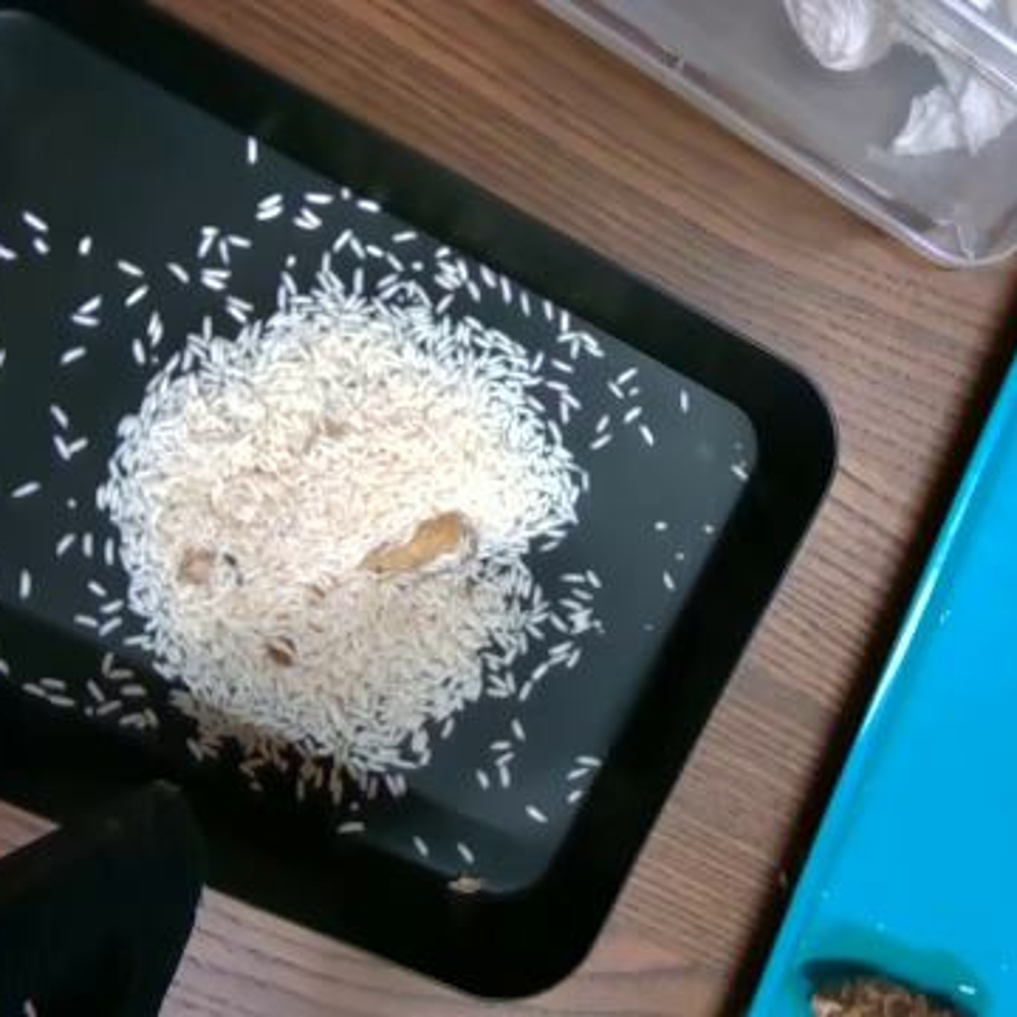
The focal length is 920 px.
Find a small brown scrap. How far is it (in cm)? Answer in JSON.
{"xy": [447, 535], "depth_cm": 26.0}
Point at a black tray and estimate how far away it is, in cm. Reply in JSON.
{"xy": [52, 137], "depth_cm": 24.5}
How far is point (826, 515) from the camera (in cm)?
28.7
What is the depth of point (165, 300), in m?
0.25
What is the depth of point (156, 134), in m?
0.25
